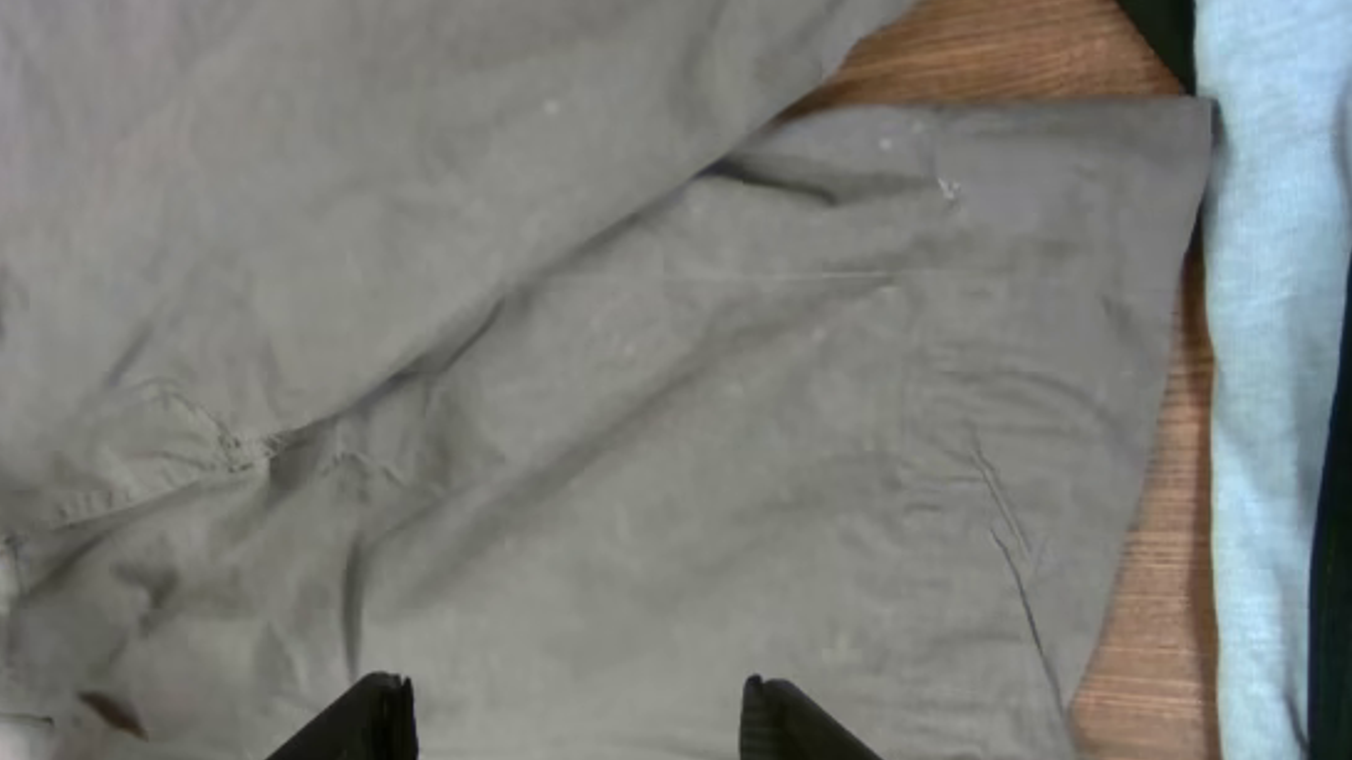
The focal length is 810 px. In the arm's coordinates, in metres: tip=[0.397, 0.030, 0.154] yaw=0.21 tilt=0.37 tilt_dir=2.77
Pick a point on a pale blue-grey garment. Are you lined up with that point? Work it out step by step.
Pale blue-grey garment: at (1286, 25)
Going straight down, the gripper lands at: (747, 420)
Gap right in the image: about 0.111 m
Gap up in the image: about 0.101 m
Image right, in the arm's axes = (cos(yaw), sin(yaw)) = (cos(0.21), sin(0.21)) = (0.978, 0.208)
Image up, in the arm's axes = (-sin(yaw), cos(yaw)) = (-0.208, 0.978)
Move = gap right * image right + gap up * image up = 0.111 * (0.978, 0.208) + 0.101 * (-0.208, 0.978) = (0.088, 0.122) m
Goal = tip + move = (0.397, 0.030) + (0.088, 0.122) = (0.485, 0.152) m
Distance to move = sqrt(0.088^2 + 0.122^2) = 0.150 m
Lined up (within 0.02 m)? 0.150 >= 0.02, so no
